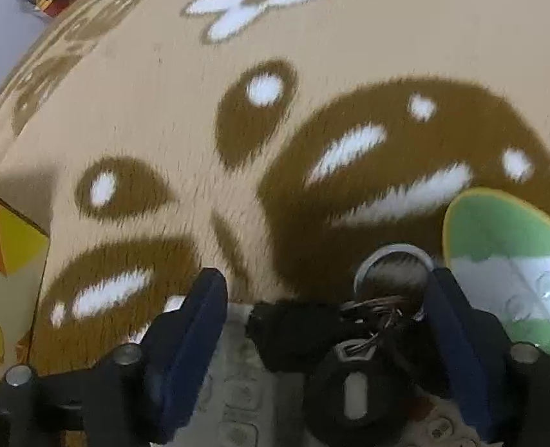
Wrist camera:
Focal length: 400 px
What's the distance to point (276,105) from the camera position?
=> 6.8 in.
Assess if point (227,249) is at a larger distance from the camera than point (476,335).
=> Yep.
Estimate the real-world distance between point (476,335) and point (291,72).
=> 5.8 in.
